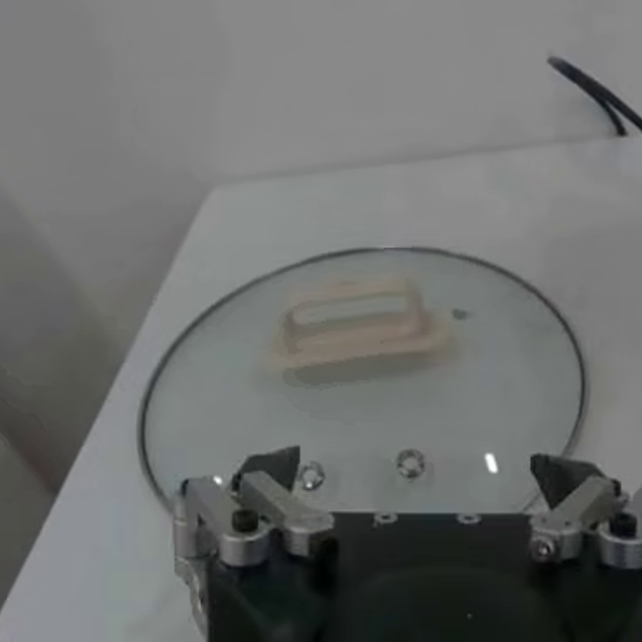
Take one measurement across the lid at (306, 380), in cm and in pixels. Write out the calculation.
True size ≈ 27.8 cm
Opposite edges: (152, 380), (583, 380)
Size in pixels = 583 - 152 = 431 px
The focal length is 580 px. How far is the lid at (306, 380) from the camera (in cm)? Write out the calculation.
Distance = focal length × true size / size in pixels = 580 × 27.8 / 431 = 37.4 cm
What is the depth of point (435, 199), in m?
0.545
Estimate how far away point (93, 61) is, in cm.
54.1
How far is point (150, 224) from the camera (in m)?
0.649
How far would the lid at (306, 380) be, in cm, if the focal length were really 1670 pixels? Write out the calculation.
Distance = focal length × true size / size in pixels = 1670 × 27.8 / 431 = 107.7 cm
